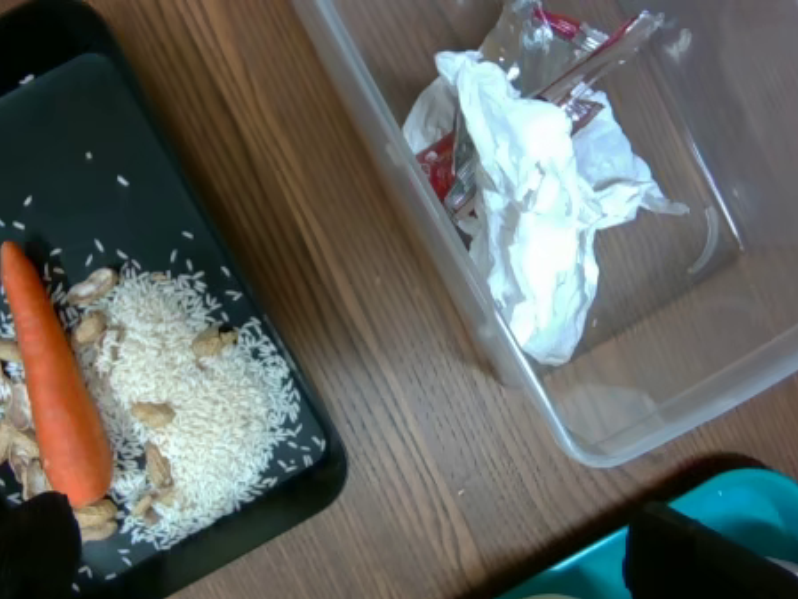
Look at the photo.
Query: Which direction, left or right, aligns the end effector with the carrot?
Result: Left
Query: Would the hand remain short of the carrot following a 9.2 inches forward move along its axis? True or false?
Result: False
